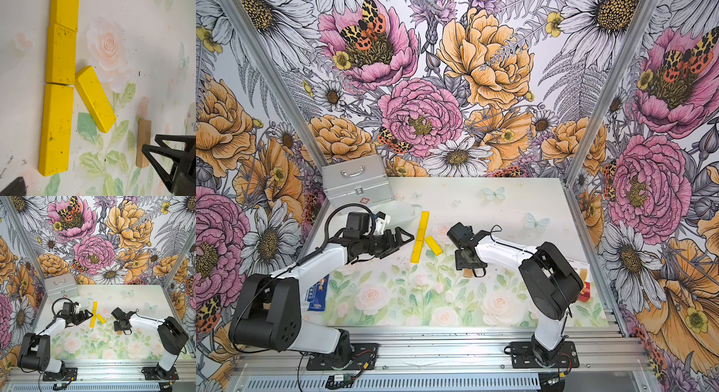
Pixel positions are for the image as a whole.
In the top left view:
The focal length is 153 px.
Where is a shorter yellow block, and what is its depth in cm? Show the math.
Location: (94, 98)
Endpoints: (80, 70), (109, 129)
Span in the image = sqrt((109 - 80)^2 + (129 - 70)^2) = 66 px
Actual span ≈ 9.0 cm
Distance from the camera = focal length * actual span / span in the image = 153 * 9.0 / 66 = 20.9 cm
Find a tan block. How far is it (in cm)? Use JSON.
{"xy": [143, 142], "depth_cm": 30.3}
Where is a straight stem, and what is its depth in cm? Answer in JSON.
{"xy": [61, 53], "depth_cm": 16.5}
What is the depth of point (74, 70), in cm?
17.8
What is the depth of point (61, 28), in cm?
16.4
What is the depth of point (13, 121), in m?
0.143
